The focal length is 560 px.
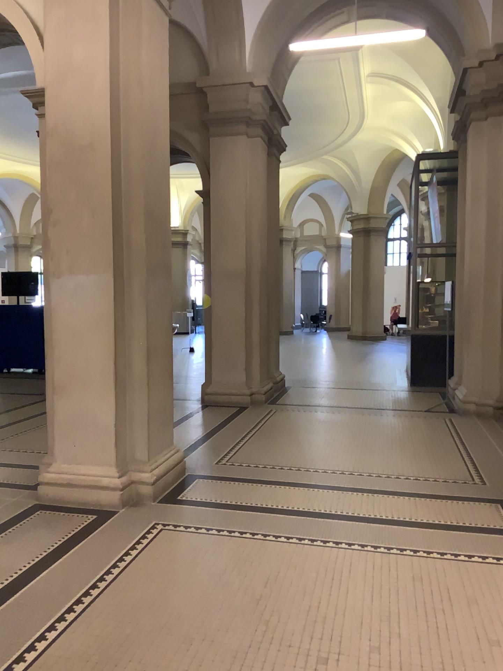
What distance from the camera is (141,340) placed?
4.32 meters

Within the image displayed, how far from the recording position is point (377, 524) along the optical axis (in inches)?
152

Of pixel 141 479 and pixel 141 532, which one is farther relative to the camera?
pixel 141 479

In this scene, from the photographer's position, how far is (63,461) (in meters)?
4.34

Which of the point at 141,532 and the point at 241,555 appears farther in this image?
the point at 141,532

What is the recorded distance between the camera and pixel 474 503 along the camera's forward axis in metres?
4.26

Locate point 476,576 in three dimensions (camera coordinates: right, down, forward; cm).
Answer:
(128, 140, 314)

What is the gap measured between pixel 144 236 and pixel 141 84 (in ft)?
3.78

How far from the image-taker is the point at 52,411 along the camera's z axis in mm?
4363

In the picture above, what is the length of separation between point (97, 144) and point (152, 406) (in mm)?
2043

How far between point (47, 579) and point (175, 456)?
1.70m

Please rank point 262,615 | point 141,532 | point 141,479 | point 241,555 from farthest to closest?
point 141,479 → point 141,532 → point 241,555 → point 262,615

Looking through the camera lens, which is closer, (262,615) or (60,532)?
(262,615)

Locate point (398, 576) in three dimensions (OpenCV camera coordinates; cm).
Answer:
(83, 140, 313)

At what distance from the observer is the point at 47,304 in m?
4.32

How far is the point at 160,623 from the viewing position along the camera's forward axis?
2.67 meters

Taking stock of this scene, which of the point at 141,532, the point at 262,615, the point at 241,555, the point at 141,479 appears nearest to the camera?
the point at 262,615

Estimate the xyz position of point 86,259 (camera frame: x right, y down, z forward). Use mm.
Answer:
(-1243, -520, 4223)

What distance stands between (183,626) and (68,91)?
367 centimetres

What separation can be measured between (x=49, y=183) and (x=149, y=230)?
0.83 m

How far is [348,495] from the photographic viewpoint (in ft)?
14.5

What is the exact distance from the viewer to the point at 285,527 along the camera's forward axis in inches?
150

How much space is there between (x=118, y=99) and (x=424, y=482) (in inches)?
154
